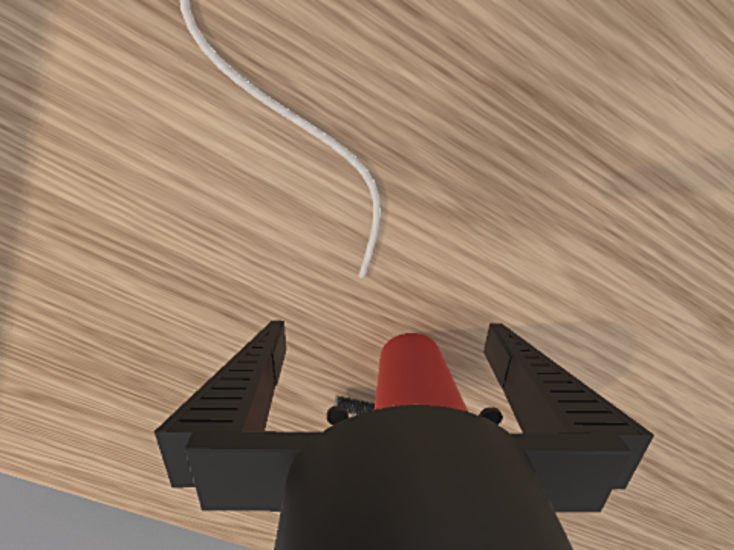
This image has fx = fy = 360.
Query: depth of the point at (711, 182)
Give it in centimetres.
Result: Approximately 26.6cm
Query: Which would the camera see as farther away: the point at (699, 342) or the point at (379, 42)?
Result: The point at (699, 342)
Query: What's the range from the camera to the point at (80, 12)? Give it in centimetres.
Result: Approximately 21.5cm
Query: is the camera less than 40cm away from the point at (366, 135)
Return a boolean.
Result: True
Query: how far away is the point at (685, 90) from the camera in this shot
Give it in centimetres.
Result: Approximately 23.8cm
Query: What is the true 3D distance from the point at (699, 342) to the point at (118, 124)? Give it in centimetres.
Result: Approximately 50.1cm
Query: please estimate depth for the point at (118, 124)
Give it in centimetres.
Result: Approximately 24.4cm
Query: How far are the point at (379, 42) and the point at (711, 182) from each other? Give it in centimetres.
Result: Approximately 25.3cm
